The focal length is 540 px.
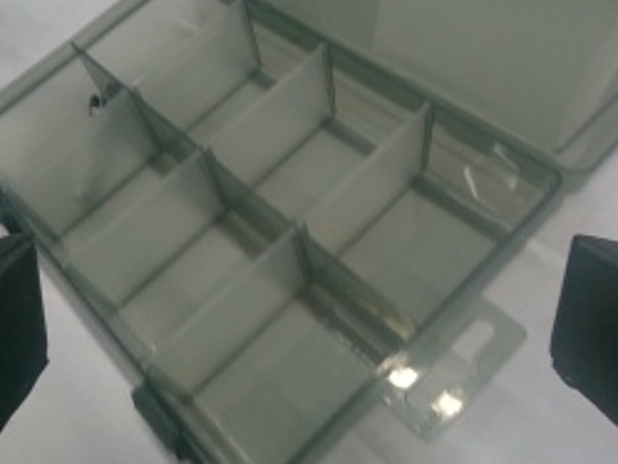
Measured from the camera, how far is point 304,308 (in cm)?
20.0

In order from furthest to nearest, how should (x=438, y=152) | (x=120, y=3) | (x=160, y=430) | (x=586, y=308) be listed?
(x=120, y=3), (x=438, y=152), (x=160, y=430), (x=586, y=308)

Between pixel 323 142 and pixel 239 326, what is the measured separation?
0.093 meters

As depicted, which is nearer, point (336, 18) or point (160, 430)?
point (160, 430)

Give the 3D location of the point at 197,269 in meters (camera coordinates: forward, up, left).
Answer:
(0.214, -0.015, 0.045)

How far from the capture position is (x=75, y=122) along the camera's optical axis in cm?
25.7

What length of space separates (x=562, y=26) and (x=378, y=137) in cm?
9.9

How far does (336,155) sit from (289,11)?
7.7 cm

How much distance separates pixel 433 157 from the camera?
0.712 feet

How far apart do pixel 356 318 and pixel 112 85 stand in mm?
141

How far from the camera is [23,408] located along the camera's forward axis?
0.638 feet

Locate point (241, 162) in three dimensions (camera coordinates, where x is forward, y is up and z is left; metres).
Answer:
(0.211, 0.027, 0.027)

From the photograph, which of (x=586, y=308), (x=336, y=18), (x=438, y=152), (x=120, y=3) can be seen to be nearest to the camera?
(x=586, y=308)

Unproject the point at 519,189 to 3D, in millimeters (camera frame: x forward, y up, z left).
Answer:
(214, 16, -79)

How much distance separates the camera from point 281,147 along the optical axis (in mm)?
226

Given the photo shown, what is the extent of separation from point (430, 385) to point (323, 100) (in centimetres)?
12.6

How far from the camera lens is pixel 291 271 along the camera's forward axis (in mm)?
186

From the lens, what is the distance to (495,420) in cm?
17.8

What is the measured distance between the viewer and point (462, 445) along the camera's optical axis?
0.175 metres

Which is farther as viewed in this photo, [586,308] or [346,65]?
[346,65]

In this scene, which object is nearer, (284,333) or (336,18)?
(284,333)

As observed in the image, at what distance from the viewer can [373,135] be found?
23.5 centimetres

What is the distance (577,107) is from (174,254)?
0.569 ft
